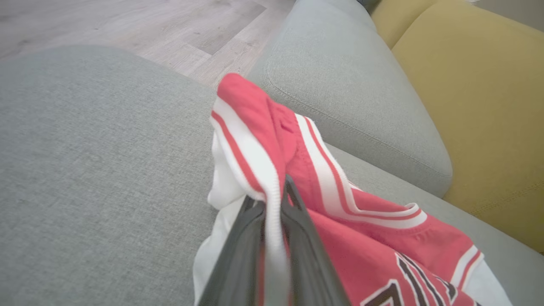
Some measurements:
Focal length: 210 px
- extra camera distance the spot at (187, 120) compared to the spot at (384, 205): 6.8 centimeters.
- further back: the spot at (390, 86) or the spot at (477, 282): The spot at (390, 86).
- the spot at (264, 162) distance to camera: 9.0 centimeters.
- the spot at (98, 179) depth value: 14.8 centimeters.
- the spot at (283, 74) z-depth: 43.4 centimeters.
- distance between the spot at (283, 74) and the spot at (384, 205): 36.1 centimeters.
